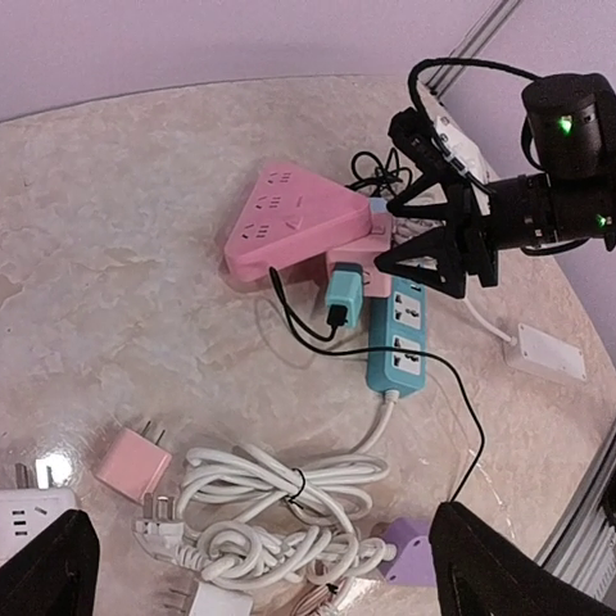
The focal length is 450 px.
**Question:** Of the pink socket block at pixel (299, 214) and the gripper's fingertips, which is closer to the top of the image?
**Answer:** The pink socket block at pixel (299, 214)

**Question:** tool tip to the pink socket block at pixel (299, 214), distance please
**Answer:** Approximately 32.5 cm

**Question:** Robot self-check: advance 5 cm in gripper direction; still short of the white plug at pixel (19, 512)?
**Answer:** Yes

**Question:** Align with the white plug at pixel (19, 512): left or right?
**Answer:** Left

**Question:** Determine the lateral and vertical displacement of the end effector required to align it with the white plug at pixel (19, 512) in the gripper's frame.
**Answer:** 14.2 cm to the left / 12.1 cm down

